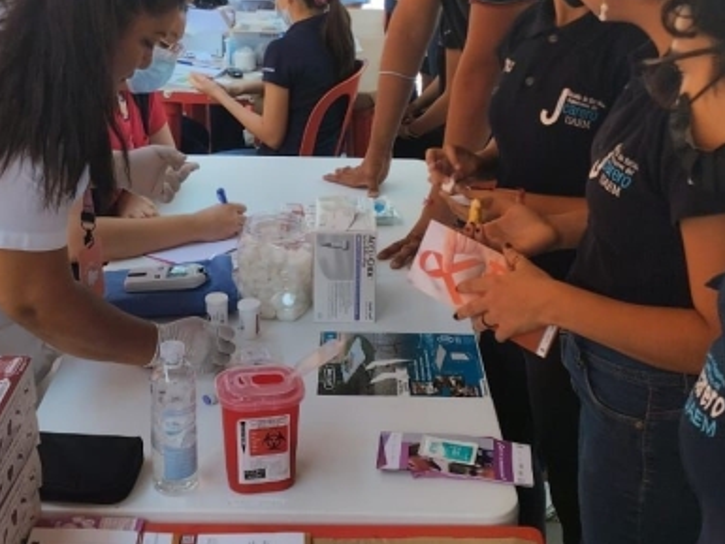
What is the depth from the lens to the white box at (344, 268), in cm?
161.1
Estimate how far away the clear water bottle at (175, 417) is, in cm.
118.8
